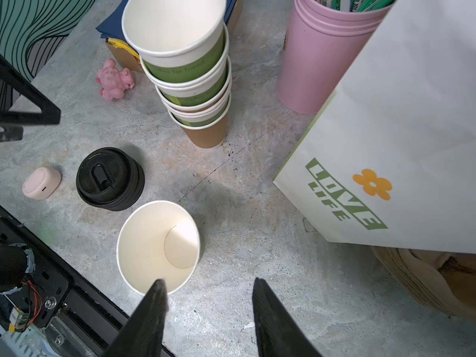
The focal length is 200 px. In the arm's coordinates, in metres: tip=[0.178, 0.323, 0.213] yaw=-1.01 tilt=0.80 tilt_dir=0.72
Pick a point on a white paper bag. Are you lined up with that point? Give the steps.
White paper bag: at (381, 175)
Going straight down, the gripper lands at: (230, 261)
Gap right in the image ~ 0.109 m
Gap up in the image ~ 0.058 m
Image right, in the arm's axes = (cos(yaw), sin(yaw)) = (cos(-1.01), sin(-1.01)) = (0.532, -0.847)
Image up, in the arm's axes = (-sin(yaw), cos(yaw)) = (0.847, 0.532)
Move = gap right * image right + gap up * image up = 0.109 * (0.532, -0.847) + 0.058 * (0.847, 0.532) = (0.107, -0.061) m
Goal = tip + move = (0.178, 0.323) + (0.107, -0.061) = (0.285, 0.262) m
Distance to move = sqrt(0.107**2 + (-0.061)**2) = 0.123 m
Lined up (within 0.02 m)? 0.123 >= 0.02, so no
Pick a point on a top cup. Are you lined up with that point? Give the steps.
Top cup: at (173, 31)
Going straight down, the gripper lands at: (230, 261)
Gap right in the image ~ -0.035 m
Gap up in the image ~ 0.199 m
Image right, in the arm's axes = (cos(yaw), sin(yaw)) = (cos(-1.01), sin(-1.01)) = (0.532, -0.847)
Image up, in the arm's axes = (-sin(yaw), cos(yaw)) = (0.847, 0.532)
Move = gap right * image right + gap up * image up = -0.035 * (0.532, -0.847) + 0.199 * (0.847, 0.532) = (0.150, 0.136) m
Goal = tip + move = (0.178, 0.323) + (0.150, 0.136) = (0.328, 0.459) m
Distance to move = sqrt(0.150**2 + 0.136**2) = 0.202 m
Lined up (within 0.02 m)? 0.202 >= 0.02, so no
